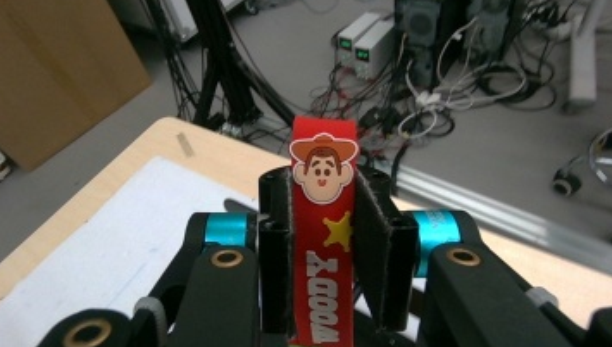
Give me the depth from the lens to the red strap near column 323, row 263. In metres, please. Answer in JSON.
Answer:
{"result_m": 0.10}
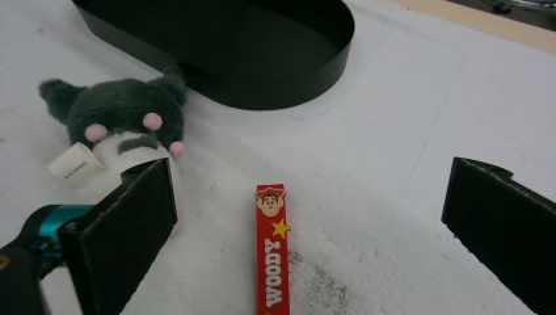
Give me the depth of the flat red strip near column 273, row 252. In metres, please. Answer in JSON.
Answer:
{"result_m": 0.15}
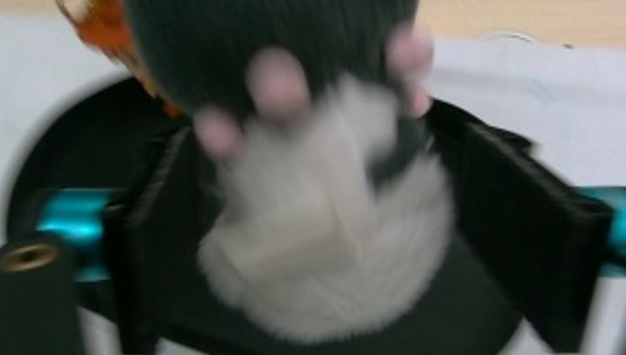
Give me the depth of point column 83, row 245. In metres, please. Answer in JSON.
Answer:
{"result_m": 0.07}
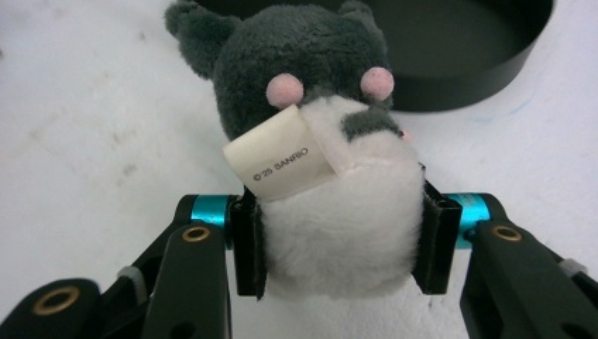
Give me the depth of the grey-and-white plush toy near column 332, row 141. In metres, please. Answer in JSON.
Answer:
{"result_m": 0.07}
